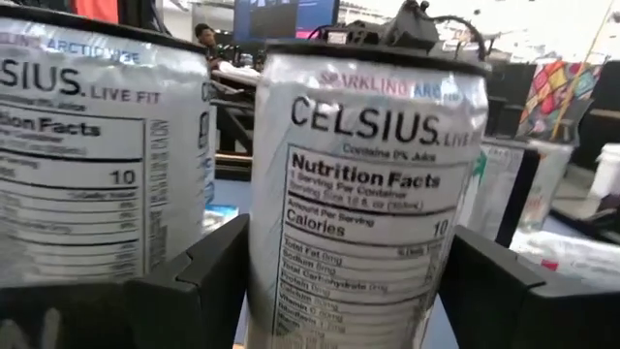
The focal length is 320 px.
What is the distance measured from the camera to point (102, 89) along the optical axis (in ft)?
0.24

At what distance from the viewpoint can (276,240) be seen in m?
0.07

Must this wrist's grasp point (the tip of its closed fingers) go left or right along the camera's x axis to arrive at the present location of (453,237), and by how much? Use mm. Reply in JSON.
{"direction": "right", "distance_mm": 28}

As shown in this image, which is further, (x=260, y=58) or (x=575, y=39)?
(x=575, y=39)

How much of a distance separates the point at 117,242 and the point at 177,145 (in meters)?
0.03

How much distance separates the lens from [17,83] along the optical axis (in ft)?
0.23

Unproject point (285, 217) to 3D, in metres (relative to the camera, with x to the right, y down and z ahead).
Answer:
(-0.007, 0.010, 0.072)

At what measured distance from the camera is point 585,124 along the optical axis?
4.14 meters

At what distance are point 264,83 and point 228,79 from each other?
1.14 metres

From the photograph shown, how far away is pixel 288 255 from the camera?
0.07 metres

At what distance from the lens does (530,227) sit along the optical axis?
387 millimetres

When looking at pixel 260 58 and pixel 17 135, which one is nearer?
pixel 17 135

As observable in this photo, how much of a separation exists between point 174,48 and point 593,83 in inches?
218.79

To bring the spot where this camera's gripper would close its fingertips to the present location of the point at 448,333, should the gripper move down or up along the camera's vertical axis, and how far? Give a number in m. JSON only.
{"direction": "down", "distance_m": 0.116}

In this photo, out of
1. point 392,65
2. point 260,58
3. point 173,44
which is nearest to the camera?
point 392,65

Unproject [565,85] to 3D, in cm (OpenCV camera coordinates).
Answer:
(352.2, -124.2, 433.9)

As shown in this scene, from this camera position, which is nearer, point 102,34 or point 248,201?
point 102,34

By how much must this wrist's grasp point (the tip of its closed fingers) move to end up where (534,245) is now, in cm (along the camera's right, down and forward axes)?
(23.3, 6.0, 23.4)

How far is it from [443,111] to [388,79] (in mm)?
13

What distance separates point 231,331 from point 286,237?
0.03m

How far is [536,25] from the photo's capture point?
4278mm

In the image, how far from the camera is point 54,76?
2.71 inches

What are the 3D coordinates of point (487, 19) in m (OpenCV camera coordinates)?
(2.616, -2.324, 4.664)

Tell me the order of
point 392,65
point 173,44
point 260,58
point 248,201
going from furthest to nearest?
point 260,58 → point 248,201 → point 173,44 → point 392,65

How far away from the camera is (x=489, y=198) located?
338mm

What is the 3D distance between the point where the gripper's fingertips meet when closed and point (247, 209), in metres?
0.35

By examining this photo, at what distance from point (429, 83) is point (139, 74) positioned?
68 millimetres
